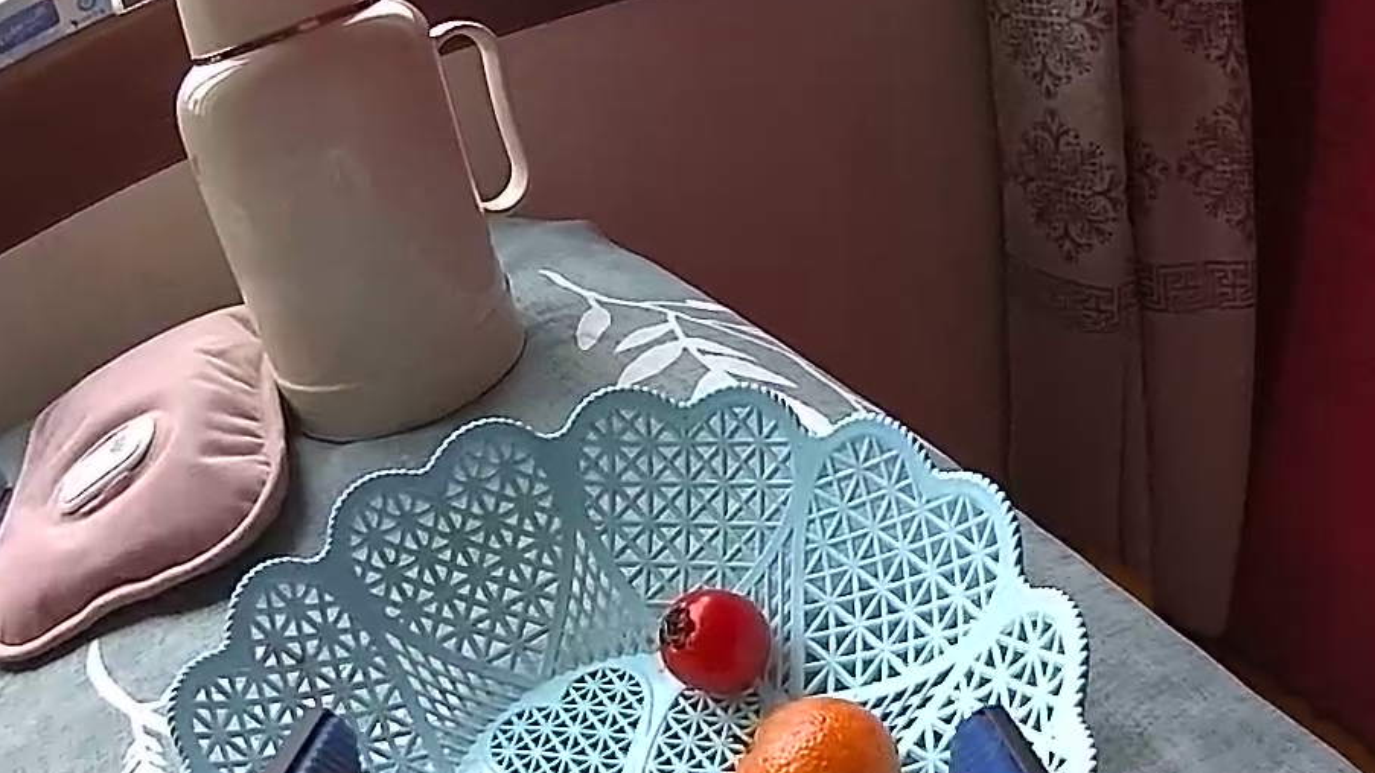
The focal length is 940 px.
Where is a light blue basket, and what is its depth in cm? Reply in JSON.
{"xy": [483, 597], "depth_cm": 28.0}
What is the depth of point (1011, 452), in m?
1.039
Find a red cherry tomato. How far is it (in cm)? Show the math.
Position in the image: (711, 638)
Edges: (662, 620), (767, 662)
Apparent size = sqrt((767 - 662)**2 + (662 - 620)**2) = 113 px
True size ~ 3.0 cm
Distance = focal length * true size / apparent size = 940 * 3.0 / 113 = 25.0 cm
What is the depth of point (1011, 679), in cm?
19.6
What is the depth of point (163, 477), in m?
0.347
